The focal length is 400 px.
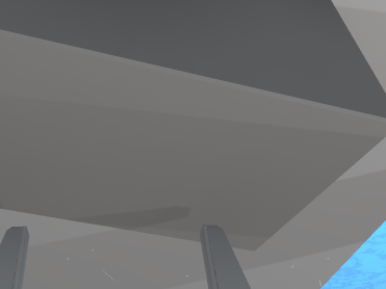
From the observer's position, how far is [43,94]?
0.10 meters

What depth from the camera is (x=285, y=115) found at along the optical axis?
111mm

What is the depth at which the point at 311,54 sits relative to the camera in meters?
0.12

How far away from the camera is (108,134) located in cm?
10.9

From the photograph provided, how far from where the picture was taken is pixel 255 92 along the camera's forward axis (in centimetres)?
10.4
